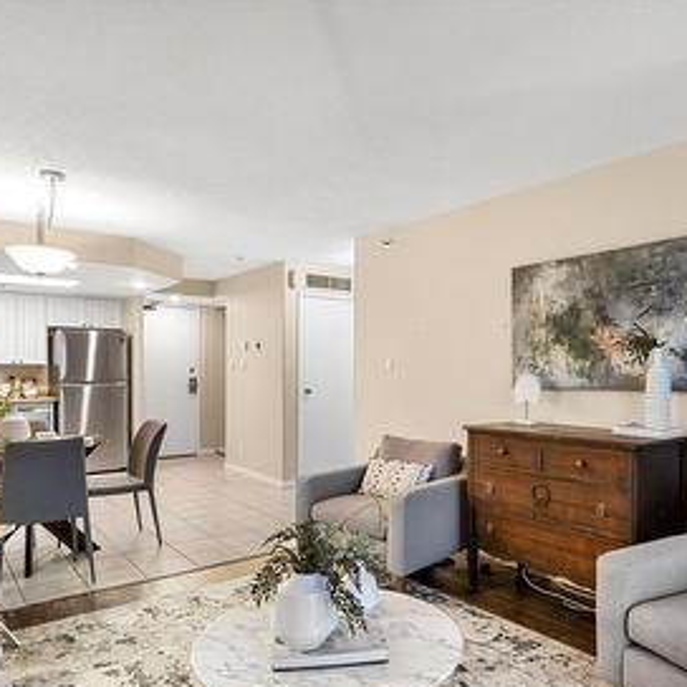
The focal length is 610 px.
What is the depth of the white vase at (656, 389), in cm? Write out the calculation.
Opposite edges: (659, 346), (657, 432)
True size ≈ 41.9 cm
Apparent size = √((659 - 657)² + (432 - 346)²) = 86 px
Distance from the camera = focal length × true size / apparent size = 610 × 41.9 / 86 = 297.2 cm
